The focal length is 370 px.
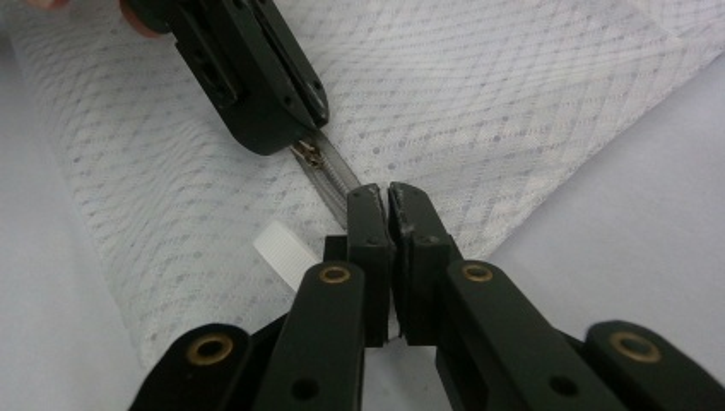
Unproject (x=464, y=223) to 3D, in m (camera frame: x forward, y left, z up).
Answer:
(0.099, -0.027, -0.005)

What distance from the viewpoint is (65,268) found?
0.412 feet

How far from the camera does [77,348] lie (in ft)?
0.372

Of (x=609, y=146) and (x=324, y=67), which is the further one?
(x=324, y=67)

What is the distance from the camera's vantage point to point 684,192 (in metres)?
0.113

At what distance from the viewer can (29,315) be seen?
12.0 cm

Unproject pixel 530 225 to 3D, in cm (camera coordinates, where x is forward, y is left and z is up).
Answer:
(11.4, -5.2, -0.6)

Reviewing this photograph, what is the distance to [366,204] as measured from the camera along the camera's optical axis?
0.294 ft

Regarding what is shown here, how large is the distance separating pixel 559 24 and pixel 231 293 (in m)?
0.155

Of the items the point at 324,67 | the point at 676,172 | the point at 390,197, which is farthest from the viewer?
the point at 324,67

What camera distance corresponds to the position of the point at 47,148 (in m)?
0.150

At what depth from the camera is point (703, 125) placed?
0.122 m

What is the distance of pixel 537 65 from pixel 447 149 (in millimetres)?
57

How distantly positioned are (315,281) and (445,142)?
0.073m

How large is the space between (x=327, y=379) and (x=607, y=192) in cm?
11.0

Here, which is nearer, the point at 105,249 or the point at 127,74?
the point at 105,249

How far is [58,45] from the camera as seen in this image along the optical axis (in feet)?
0.521

